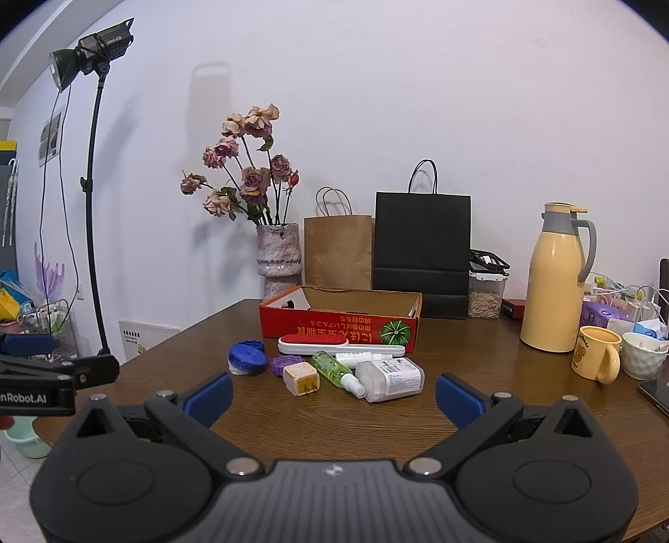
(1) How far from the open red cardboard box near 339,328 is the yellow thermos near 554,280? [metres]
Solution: 0.459 metres
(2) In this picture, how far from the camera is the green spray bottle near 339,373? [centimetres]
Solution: 45.7 centimetres
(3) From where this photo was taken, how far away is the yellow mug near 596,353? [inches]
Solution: 15.8 inches
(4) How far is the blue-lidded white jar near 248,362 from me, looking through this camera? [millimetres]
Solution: 478 millimetres
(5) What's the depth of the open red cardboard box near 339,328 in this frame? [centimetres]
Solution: 61.1 centimetres
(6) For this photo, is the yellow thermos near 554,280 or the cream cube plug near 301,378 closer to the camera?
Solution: the cream cube plug
